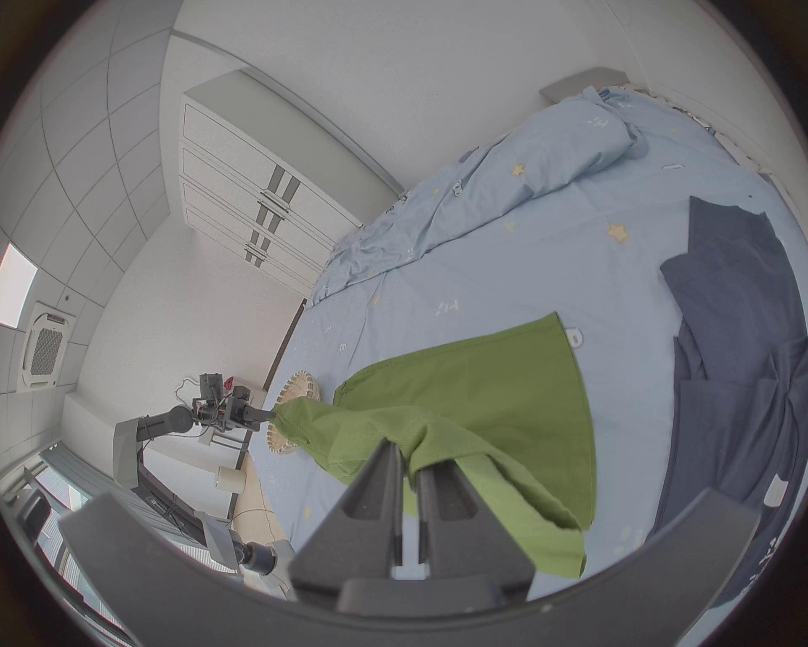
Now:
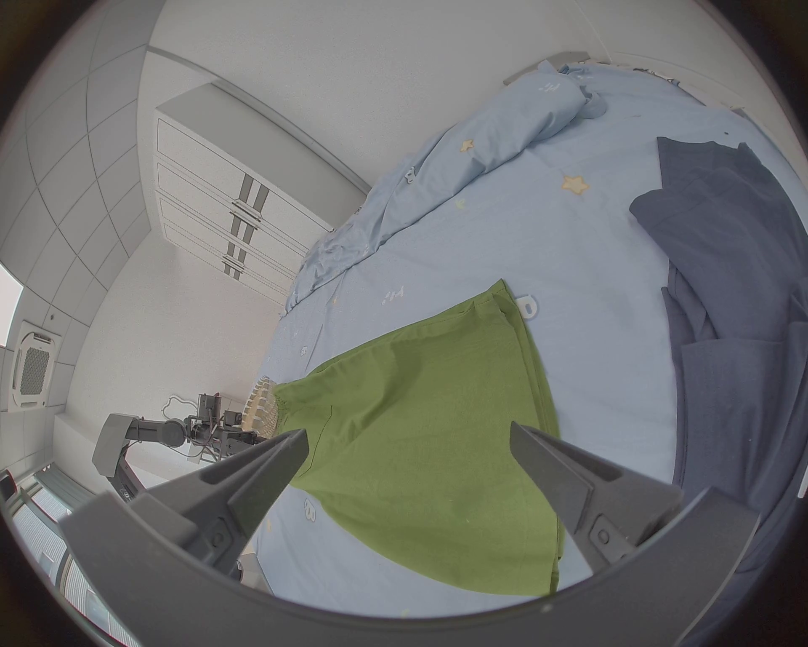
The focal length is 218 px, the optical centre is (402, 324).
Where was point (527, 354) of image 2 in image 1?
[573, 376]
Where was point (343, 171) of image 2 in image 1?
[372, 166]
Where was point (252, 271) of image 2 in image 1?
[275, 259]
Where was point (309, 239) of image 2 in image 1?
[336, 233]
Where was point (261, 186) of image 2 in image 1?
[292, 178]
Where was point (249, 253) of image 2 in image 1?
[273, 242]
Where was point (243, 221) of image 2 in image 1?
[270, 211]
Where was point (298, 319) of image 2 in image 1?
[329, 314]
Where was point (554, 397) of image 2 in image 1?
[591, 409]
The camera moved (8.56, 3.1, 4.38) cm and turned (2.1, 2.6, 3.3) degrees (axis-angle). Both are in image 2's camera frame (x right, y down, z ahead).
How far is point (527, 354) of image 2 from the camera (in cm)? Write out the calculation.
Match in image 1: (573, 376)
Lens distortion: too large to triangulate
Depth by eye ~ 17.6 cm
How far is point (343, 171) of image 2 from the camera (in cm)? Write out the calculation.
Match in image 1: (372, 166)
Lens distortion: too large to triangulate
Depth by eye ~ 138.4 cm
